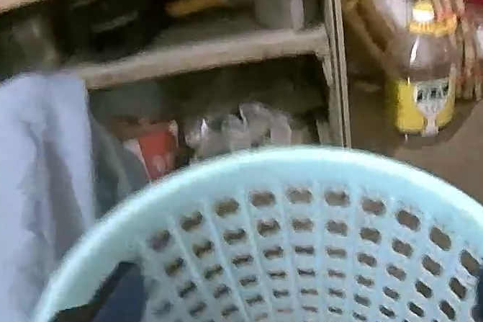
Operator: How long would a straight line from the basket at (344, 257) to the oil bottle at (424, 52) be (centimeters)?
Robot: 73.1 cm
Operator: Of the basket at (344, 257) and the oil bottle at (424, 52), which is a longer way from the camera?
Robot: The oil bottle
